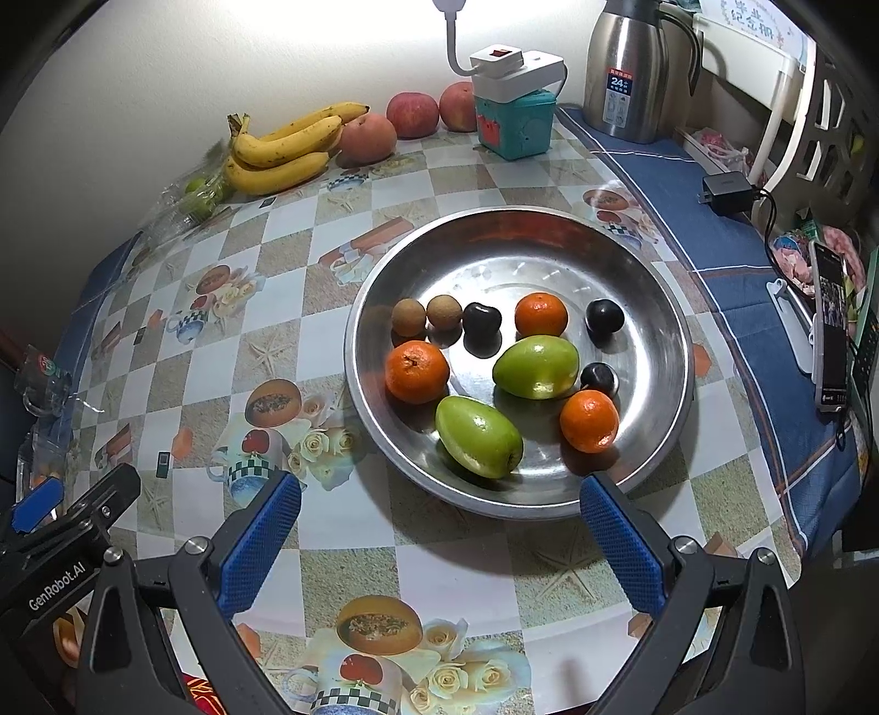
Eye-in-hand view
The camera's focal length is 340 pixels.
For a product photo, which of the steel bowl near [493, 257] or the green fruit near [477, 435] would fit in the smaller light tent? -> the green fruit
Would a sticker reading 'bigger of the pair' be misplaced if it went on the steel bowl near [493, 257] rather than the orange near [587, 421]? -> no
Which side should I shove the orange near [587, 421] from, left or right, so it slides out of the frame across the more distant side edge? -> right
